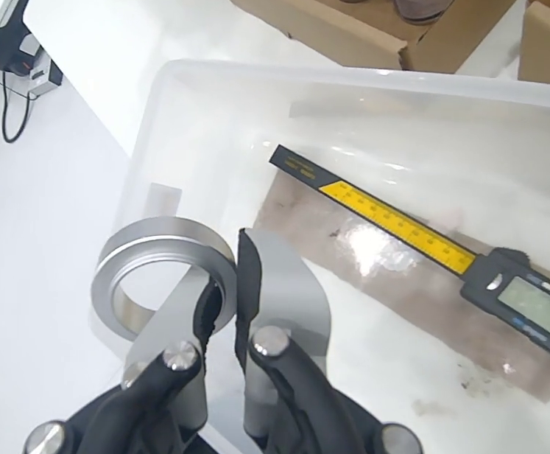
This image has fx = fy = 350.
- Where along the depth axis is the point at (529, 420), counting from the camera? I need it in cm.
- around 18.8cm
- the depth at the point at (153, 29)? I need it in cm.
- around 40.2cm
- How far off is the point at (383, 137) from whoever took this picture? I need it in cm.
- around 25.2cm
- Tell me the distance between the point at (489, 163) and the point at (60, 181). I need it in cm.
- around 204.6cm
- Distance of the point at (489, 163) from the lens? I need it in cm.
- around 22.0cm
